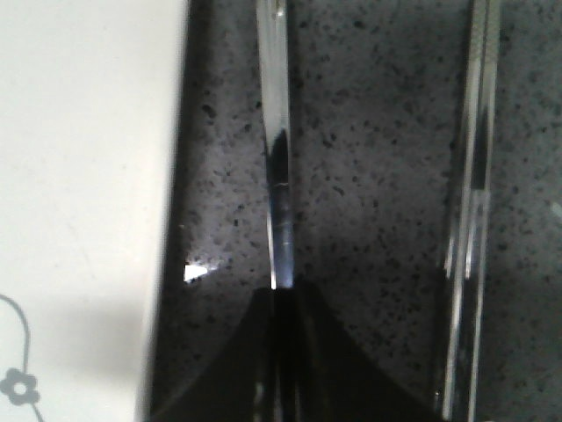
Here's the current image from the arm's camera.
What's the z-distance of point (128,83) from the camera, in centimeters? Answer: 12.3 centimetres
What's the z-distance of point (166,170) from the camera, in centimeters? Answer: 12.2 centimetres
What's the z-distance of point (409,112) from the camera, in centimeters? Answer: 12.5 centimetres
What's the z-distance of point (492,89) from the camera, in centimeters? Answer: 12.4 centimetres
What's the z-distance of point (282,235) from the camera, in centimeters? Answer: 12.6 centimetres
